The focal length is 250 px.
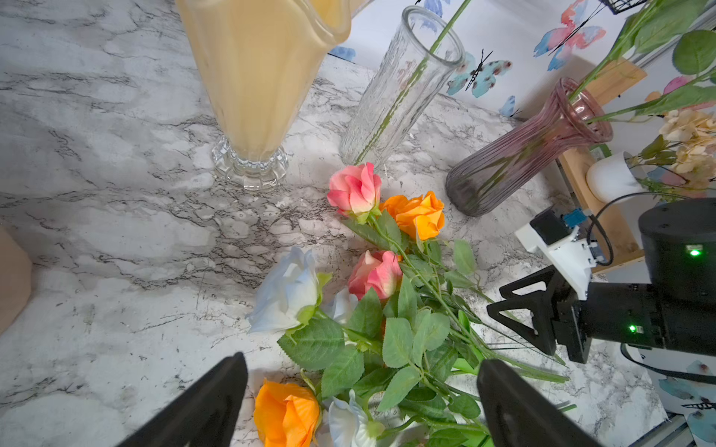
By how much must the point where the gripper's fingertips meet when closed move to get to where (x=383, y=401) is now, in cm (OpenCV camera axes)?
(2.0, 9.3, 12.5)

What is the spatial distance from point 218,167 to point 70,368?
210 millimetres

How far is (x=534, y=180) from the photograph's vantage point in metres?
0.61

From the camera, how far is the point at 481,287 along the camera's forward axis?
0.41 m

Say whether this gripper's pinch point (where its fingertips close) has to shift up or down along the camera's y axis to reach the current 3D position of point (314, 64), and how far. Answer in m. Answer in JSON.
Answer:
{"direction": "up", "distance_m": 0.159}

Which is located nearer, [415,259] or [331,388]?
[331,388]

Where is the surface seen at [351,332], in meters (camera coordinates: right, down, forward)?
(-0.009, 0.089, 0.229)

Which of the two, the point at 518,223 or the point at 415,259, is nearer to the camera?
the point at 415,259

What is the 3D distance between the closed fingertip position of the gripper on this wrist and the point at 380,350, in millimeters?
154

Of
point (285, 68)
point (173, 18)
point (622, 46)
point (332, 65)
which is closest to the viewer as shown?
point (285, 68)

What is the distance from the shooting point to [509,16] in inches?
19.06

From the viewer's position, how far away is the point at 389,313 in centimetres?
25.1

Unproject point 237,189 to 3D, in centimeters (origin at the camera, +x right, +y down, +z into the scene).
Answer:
(-15.2, -4.4, 30.7)

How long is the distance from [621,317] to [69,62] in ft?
2.04

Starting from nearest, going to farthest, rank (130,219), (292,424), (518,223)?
(292,424) < (130,219) < (518,223)

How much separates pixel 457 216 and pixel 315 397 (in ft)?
1.13

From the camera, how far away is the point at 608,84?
0.55 m

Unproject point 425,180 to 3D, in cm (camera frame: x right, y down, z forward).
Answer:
(11.6, -8.0, 45.3)

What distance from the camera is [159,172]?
0.916ft

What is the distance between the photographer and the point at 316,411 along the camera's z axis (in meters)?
0.23

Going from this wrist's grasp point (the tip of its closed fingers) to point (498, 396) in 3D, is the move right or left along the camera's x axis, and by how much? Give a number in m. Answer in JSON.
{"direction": "right", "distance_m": 0.044}

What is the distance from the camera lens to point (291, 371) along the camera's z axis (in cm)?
26.3

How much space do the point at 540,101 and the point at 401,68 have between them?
61.6cm

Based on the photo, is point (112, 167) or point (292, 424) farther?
point (112, 167)

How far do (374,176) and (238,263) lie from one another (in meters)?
0.18

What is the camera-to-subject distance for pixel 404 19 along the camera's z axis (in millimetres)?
244

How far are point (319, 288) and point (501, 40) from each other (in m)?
0.61
